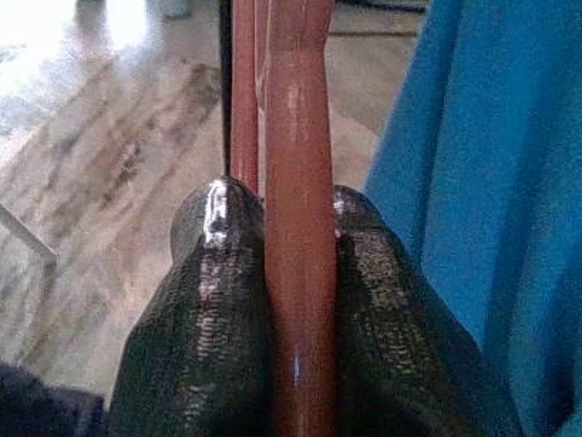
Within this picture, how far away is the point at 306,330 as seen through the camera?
0.07m

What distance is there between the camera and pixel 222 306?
6.1cm

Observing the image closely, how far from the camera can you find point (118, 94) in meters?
1.11

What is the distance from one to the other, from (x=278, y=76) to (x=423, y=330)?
0.114 feet

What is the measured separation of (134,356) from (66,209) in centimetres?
96.5

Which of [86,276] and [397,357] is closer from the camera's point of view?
[397,357]

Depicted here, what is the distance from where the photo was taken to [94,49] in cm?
119.5

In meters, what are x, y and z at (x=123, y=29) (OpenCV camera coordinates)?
(-0.375, -0.424, 1.234)

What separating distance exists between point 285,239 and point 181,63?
1169mm

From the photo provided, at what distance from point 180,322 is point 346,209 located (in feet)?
0.09

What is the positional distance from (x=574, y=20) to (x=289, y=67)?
0.18m

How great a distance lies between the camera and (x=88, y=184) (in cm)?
98.3

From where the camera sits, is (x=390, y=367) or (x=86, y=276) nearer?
(x=390, y=367)

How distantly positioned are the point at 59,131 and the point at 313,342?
1099 millimetres

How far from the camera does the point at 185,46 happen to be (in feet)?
3.93

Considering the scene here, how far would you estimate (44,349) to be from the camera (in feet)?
2.67

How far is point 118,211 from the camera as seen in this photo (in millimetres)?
952

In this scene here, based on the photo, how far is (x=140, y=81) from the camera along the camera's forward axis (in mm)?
1133

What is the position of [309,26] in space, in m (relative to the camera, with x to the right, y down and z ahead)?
(0.002, -0.025, 0.073)

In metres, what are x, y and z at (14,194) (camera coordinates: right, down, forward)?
(-0.485, -0.042, 0.968)

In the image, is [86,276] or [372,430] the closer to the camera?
[372,430]
